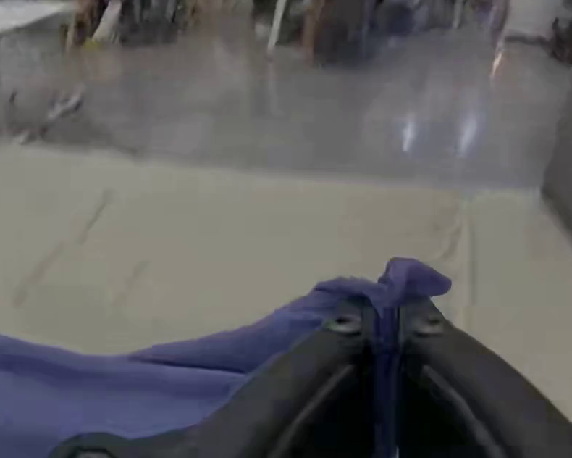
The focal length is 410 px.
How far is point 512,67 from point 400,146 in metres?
3.213

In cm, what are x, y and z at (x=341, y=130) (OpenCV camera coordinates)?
(36.8, -66.4, 270.5)

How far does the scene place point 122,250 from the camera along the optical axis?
941 mm

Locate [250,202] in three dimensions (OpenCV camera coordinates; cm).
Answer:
(-9.4, -6.8, 110.9)

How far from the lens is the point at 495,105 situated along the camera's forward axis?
3.203 meters

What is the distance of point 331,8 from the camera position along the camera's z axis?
11.261 feet

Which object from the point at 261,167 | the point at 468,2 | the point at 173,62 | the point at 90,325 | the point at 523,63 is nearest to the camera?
the point at 90,325

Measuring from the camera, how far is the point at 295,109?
2979 mm

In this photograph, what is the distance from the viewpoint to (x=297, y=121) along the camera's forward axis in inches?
110.09

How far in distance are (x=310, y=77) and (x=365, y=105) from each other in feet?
2.537

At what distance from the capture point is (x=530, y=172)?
2.233 m

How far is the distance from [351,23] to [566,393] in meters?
3.671

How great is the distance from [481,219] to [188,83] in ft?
9.669

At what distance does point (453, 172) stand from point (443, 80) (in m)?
1.959

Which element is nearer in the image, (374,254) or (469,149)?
(374,254)

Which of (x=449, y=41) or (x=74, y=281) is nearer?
(x=74, y=281)

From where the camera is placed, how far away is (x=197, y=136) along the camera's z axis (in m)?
2.552

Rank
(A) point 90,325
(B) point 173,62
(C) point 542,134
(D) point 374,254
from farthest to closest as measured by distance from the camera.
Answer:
(B) point 173,62 > (C) point 542,134 > (D) point 374,254 > (A) point 90,325

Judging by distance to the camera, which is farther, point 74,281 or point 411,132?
point 411,132

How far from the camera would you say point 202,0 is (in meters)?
5.220

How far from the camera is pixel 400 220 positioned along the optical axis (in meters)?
1.044

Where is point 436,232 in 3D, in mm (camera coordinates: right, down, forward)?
(379, 17, 1002)

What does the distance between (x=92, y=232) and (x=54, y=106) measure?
2299 mm
